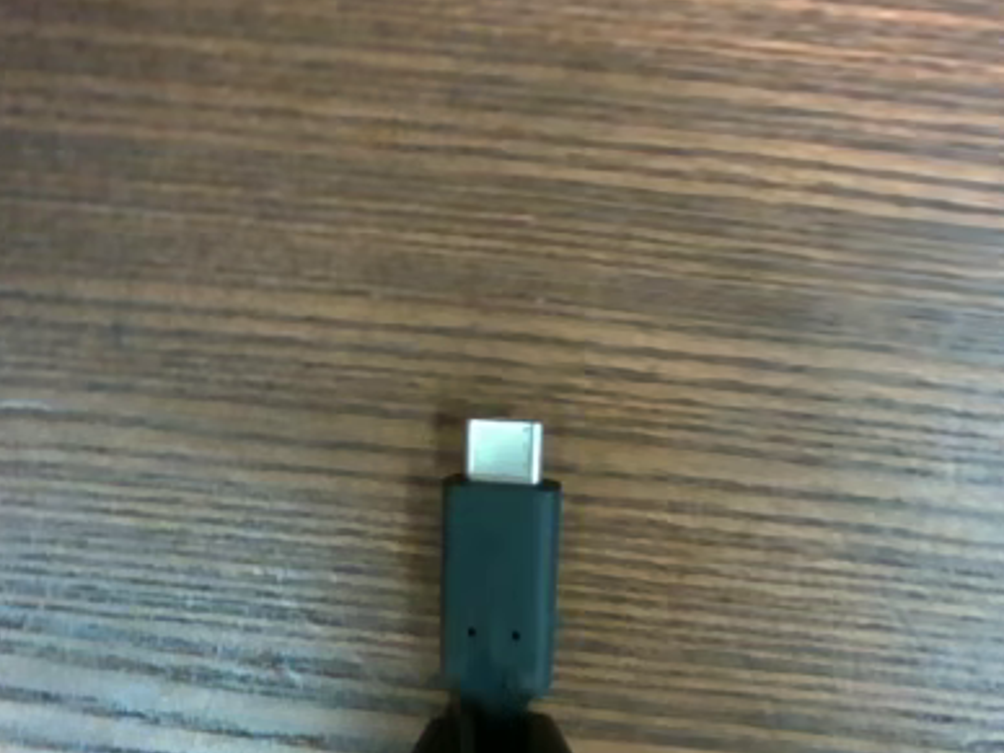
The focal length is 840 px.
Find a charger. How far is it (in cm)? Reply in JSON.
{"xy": [503, 593], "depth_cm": 8.8}
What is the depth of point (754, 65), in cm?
8.4
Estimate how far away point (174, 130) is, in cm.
8.7
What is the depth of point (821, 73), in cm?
8.4
